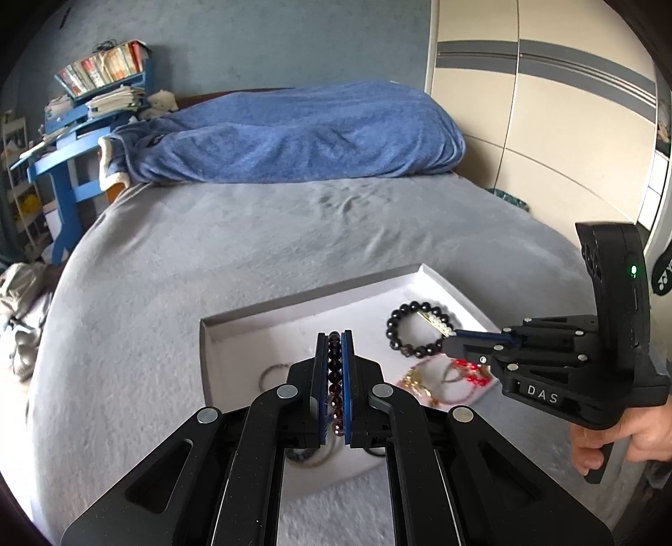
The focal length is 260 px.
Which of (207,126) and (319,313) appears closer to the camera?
(319,313)

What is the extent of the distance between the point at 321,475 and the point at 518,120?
1.66m

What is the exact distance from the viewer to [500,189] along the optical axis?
1260 mm

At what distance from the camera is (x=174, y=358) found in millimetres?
231

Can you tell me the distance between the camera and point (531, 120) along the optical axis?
0.89 metres

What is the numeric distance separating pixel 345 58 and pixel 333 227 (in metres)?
1.51

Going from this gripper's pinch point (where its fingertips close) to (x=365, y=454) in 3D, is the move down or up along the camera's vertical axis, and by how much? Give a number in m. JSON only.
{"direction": "down", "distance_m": 0.110}

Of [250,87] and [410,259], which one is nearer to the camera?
[410,259]

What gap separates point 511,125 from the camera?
102.5 cm

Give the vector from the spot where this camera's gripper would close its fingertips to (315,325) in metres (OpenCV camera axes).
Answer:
(-0.023, 0.020, 0.156)

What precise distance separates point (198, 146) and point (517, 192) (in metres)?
1.54

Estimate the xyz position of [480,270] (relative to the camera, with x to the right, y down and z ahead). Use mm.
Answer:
(256, -12, 409)

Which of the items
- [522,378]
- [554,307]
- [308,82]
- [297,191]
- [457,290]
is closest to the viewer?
[522,378]

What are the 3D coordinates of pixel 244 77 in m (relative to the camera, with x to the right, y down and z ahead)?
(-0.532, -1.160, 1.106)

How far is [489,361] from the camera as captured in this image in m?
0.14

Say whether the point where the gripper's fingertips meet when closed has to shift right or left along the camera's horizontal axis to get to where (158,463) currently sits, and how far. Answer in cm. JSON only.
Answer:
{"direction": "left", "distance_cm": 4.6}

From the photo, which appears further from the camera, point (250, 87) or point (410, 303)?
point (250, 87)

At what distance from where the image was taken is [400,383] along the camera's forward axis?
8.95 inches

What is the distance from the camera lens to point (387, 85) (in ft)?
3.14

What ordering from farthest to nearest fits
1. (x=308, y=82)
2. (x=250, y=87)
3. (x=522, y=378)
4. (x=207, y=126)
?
(x=308, y=82) → (x=250, y=87) → (x=207, y=126) → (x=522, y=378)

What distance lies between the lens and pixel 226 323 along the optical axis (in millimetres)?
250

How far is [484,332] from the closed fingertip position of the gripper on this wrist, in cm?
11.8

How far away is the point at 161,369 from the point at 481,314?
1.183 ft

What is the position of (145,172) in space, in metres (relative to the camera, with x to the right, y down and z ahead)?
(-0.593, -0.326, 0.595)

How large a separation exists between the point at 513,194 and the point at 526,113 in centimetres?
50.2

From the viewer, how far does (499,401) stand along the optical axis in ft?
0.69

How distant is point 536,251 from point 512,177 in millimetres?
990
